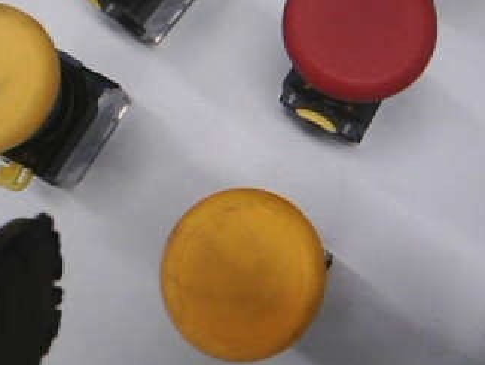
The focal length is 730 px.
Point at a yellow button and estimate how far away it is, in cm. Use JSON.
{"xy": [246, 258], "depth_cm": 16.7}
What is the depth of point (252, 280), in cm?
16.6
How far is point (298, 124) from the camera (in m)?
0.249
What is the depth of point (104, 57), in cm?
25.3
